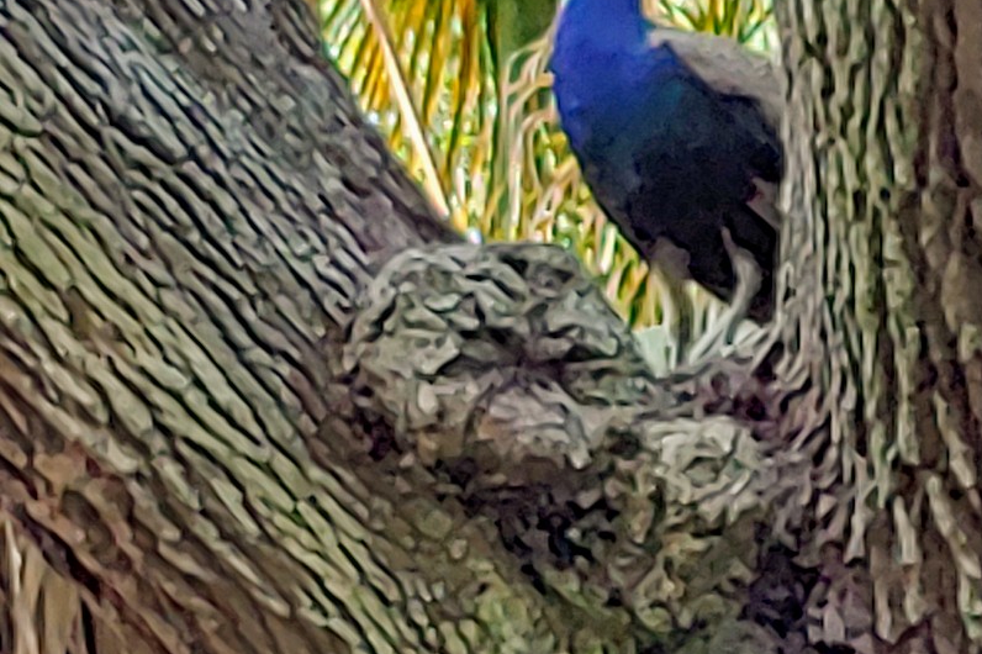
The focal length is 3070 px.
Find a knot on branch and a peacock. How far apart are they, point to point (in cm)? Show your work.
Knot on branch: pixel (561, 430), depth ≈ 292.4 cm
Peacock: pixel (671, 116), depth ≈ 415.4 cm
Offset in the image plane ≈ 33.3 cm
Depth offset = 415.4 - 292.4 = 123.0 cm
Distance = sqrt(offset in the image plane^2 + depth offset^2) = sqrt(33.3^2 + 123.0^2) = 127.4 cm
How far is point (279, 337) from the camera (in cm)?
293.3
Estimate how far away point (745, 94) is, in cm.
416.3
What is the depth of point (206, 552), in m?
2.844
